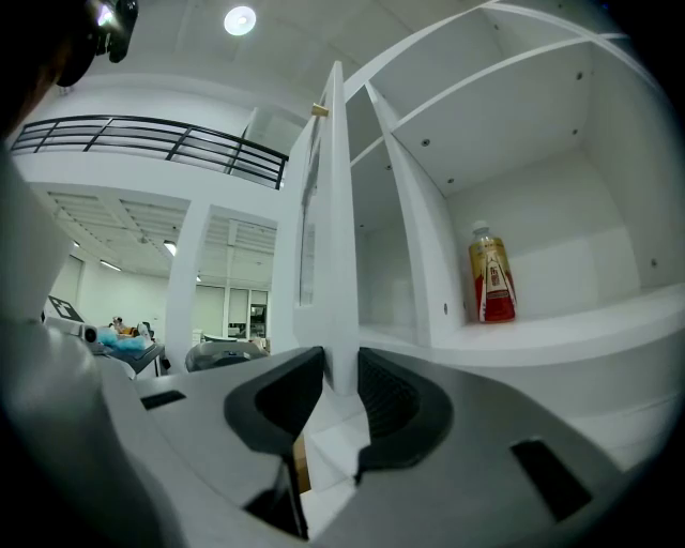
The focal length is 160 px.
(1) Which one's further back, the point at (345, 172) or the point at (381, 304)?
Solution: The point at (381, 304)
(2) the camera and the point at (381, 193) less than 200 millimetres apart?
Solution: No
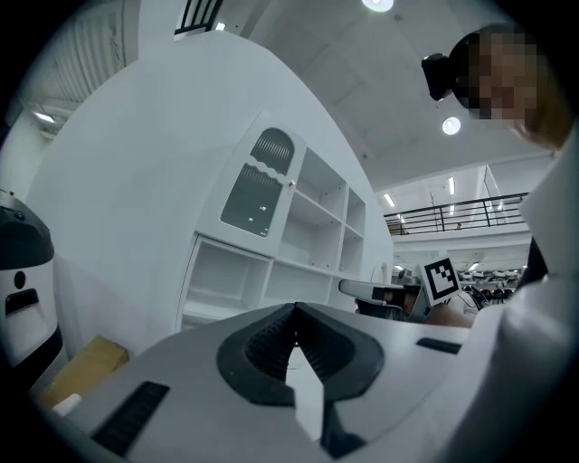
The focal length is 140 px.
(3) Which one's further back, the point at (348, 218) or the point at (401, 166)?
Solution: The point at (401, 166)
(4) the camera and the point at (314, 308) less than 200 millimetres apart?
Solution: Yes
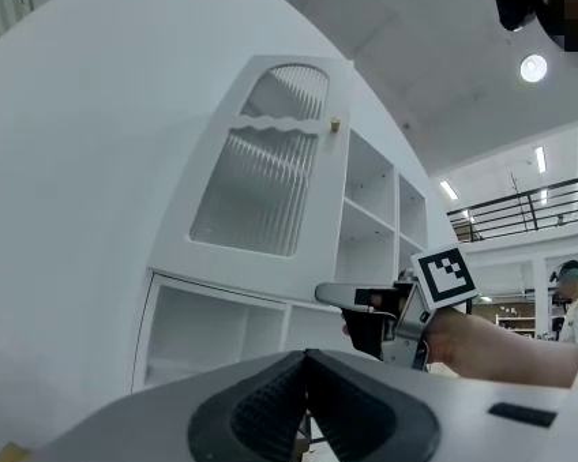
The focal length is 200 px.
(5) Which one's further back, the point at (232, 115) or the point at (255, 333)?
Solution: The point at (255, 333)
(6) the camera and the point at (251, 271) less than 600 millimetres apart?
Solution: Yes
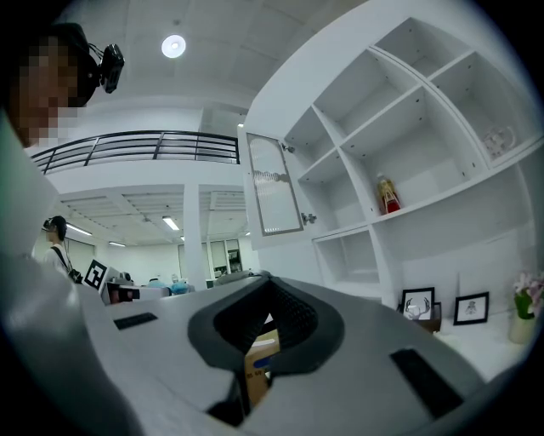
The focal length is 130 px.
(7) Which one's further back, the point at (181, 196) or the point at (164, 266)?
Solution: The point at (164, 266)
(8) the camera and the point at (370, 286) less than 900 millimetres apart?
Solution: Yes
